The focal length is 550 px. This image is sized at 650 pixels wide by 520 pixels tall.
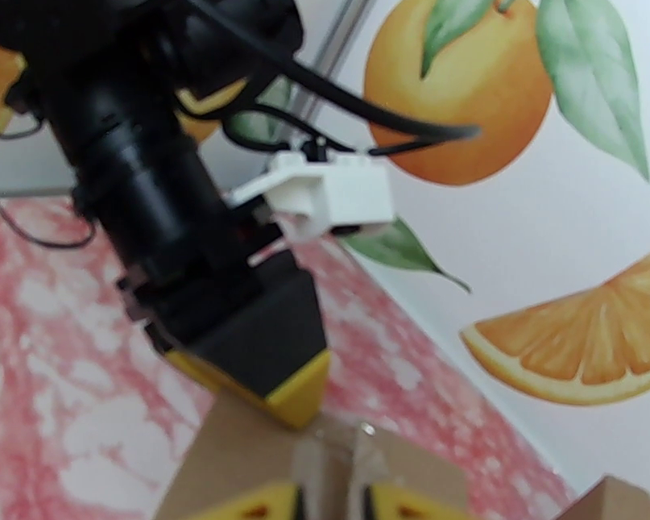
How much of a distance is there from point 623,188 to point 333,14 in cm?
46.0

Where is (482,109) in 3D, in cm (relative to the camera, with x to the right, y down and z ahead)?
(18.7, -17.9, 60.3)

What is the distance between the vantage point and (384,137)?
0.70 metres

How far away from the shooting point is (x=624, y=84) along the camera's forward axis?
0.48 metres

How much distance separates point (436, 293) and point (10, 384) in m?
0.50

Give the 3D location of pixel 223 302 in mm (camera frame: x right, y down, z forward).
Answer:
(-40, 17, 207)

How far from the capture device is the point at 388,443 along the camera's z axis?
0.24 meters

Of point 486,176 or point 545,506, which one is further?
point 486,176

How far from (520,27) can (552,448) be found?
497 mm

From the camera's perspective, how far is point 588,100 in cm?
50.9

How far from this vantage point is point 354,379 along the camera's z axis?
52.8 cm

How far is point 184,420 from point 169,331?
232mm

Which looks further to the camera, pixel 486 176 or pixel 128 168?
pixel 486 176

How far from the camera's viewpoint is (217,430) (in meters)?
0.22

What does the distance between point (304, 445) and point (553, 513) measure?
0.40 metres

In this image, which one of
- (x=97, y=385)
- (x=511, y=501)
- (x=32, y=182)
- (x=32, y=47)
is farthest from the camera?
(x=32, y=182)

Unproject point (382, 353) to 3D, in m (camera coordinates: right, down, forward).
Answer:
(0.063, 0.102, 0.581)

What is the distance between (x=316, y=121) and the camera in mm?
790

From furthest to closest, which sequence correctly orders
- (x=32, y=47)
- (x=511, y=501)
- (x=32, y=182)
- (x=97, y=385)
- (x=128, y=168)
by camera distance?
1. (x=32, y=182)
2. (x=511, y=501)
3. (x=97, y=385)
4. (x=128, y=168)
5. (x=32, y=47)

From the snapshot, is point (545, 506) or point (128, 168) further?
point (545, 506)

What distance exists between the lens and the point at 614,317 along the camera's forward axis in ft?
1.67

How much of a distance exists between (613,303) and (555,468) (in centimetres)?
19.8

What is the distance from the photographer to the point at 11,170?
1.851ft
